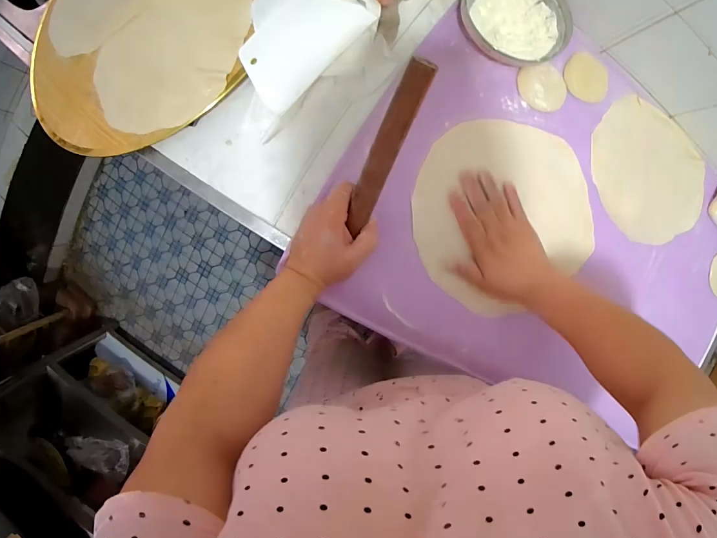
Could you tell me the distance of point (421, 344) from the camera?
48.3 centimetres

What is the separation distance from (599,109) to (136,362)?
4.629 feet

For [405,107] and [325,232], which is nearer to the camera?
[405,107]

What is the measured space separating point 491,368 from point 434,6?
48.2cm

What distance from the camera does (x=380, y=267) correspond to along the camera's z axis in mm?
465

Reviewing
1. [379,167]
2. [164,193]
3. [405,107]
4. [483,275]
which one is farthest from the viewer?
[164,193]

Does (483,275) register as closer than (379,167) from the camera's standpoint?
No

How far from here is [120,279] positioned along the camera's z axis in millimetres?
1254

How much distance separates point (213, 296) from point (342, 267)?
3.205ft

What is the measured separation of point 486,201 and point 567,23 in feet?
0.851

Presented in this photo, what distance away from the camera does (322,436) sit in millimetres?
228

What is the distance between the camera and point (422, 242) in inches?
17.90

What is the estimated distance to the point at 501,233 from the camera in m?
0.442

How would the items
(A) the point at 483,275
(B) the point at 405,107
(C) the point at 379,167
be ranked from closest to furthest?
(B) the point at 405,107 < (C) the point at 379,167 < (A) the point at 483,275

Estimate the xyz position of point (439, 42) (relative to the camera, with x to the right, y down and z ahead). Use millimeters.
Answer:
(88, -281, 430)

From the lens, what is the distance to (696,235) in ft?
1.568

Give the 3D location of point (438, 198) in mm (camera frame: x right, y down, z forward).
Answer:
(92, -83, 453)

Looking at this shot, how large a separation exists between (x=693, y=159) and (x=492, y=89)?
370 millimetres

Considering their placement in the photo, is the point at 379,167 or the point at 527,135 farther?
the point at 527,135

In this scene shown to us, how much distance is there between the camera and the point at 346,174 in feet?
1.482

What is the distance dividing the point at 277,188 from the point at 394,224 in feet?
0.467

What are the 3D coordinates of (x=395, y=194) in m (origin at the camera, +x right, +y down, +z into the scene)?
(0.041, -0.085, 0.455)

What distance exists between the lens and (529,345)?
481 mm
